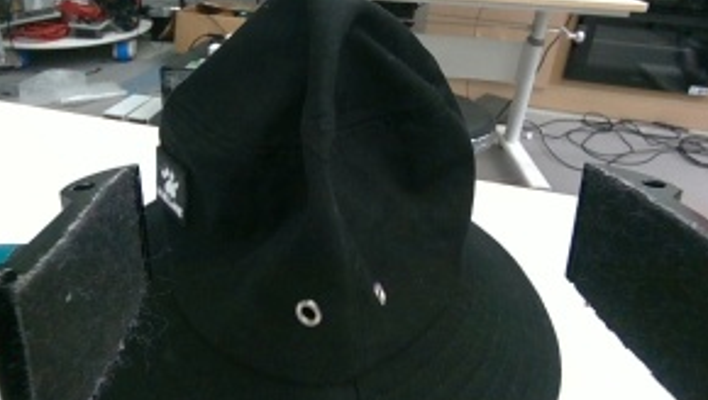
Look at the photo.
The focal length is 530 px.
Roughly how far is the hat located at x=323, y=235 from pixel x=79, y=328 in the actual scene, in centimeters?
about 10.0 cm
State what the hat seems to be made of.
It seems to be made of woven fabric, probably cotton.
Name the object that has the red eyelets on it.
The hat, but its eyelets are silver.
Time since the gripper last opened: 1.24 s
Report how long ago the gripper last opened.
The gripper last opened 1.24 s ago.
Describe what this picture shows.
A black bucket hat with metal eyelets sits on a white table between two dark gripper jaws, with a cluttered room and loose cables in the background.
